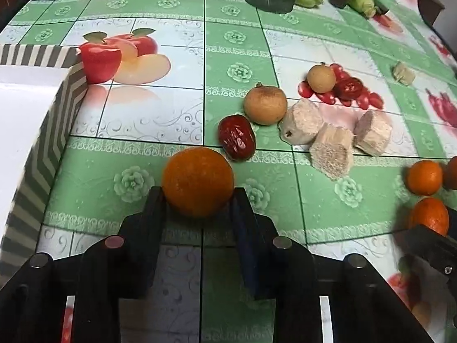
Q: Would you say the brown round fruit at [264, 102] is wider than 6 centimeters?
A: No.
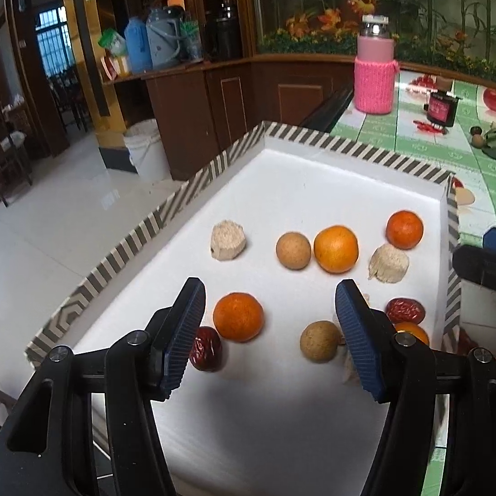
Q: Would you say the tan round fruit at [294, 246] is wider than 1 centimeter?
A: Yes.
